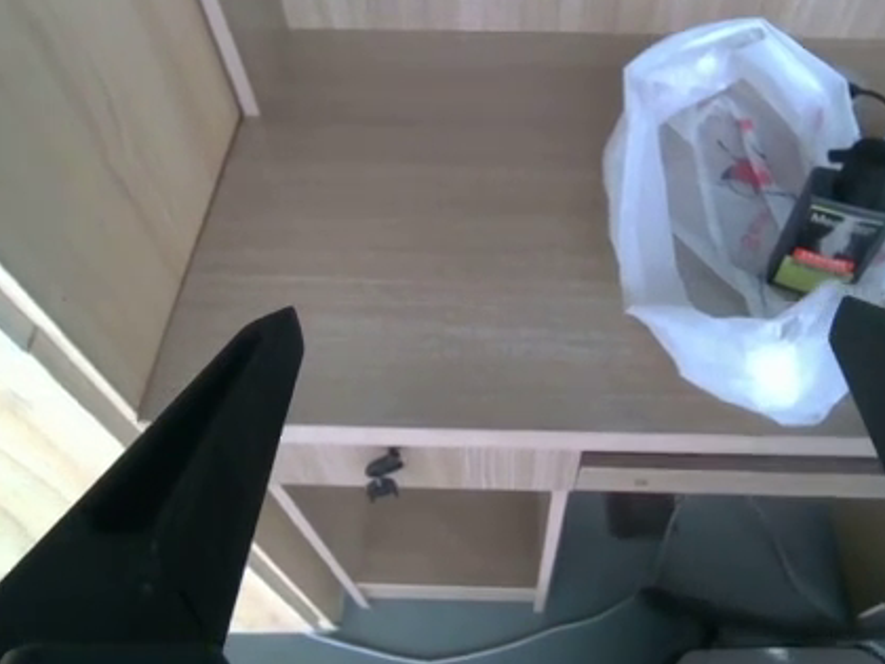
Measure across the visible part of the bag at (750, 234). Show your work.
Physical size ≈ 30.1 cm
Opposite edges: (676, 36), (821, 421)
Size in pixels = sqrt((821 - 676)^2 + (421 - 36)^2) = 411 px
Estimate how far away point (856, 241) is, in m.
0.47
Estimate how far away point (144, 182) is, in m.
0.47
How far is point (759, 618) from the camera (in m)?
1.05
